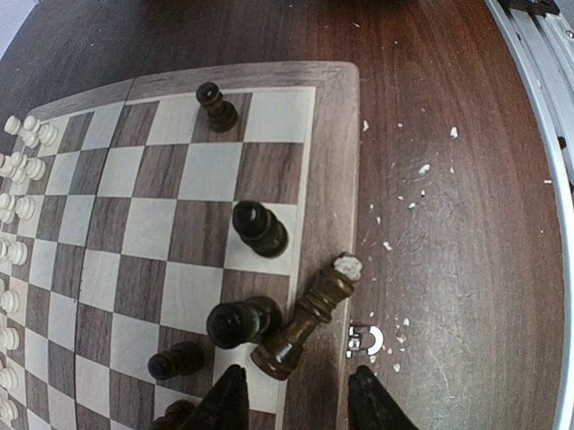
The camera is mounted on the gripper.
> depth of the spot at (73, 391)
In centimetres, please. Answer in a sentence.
In camera coordinates, the spot at (73, 391) has a depth of 12.4 centimetres.
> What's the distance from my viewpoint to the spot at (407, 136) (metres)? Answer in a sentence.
Relative to the camera, the spot at (407, 136) sits at a depth of 0.158 metres.
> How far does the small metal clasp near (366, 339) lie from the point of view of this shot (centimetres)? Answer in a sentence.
In camera coordinates, the small metal clasp near (366, 339) has a depth of 13.6 centimetres.
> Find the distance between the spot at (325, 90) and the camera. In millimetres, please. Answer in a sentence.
The z-distance from the camera to the spot at (325, 90) is 143 millimetres.
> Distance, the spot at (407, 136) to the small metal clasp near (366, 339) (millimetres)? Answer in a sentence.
As the crow flies, the spot at (407, 136) to the small metal clasp near (366, 339) is 111 millimetres.
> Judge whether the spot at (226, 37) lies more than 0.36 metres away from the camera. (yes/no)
no
